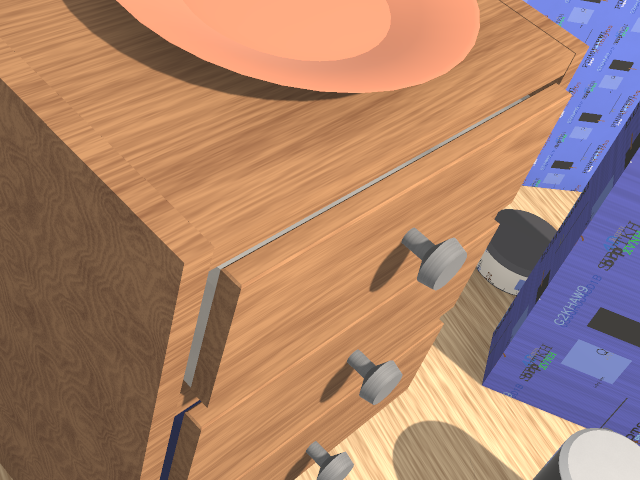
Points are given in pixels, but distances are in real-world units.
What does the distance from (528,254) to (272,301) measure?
0.481 m

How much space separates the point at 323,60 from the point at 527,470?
40.9cm

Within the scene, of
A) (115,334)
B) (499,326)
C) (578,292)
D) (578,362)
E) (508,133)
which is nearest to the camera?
(115,334)

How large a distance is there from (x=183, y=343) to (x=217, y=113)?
97 millimetres

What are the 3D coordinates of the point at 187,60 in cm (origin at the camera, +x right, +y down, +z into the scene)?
(-5.9, -8.0, 39.9)

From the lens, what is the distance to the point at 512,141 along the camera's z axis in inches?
18.36

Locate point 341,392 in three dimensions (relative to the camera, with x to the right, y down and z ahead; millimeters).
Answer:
(14, 97, 573)

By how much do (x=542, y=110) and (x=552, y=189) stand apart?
0.482m

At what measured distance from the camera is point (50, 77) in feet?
1.212

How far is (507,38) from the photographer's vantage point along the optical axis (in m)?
0.479

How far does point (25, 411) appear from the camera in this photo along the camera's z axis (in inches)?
20.15

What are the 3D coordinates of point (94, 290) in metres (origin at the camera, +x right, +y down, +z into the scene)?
(-0.096, 0.021, 0.381)

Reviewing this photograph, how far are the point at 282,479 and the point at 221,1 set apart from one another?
1.044 feet

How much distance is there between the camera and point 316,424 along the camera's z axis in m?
0.561

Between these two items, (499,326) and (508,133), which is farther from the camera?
(499,326)

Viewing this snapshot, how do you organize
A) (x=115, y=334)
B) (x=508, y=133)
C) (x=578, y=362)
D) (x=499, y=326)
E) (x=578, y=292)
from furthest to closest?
(x=499, y=326) > (x=578, y=362) > (x=578, y=292) > (x=508, y=133) > (x=115, y=334)

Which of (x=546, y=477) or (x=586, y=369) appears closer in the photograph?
(x=546, y=477)

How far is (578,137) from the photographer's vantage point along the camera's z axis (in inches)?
34.81

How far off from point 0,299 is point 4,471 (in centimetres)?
17.9

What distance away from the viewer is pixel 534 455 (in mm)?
702

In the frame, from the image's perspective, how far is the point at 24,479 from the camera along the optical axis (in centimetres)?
56.9

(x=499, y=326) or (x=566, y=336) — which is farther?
(x=499, y=326)

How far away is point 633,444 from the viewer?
23.25 inches
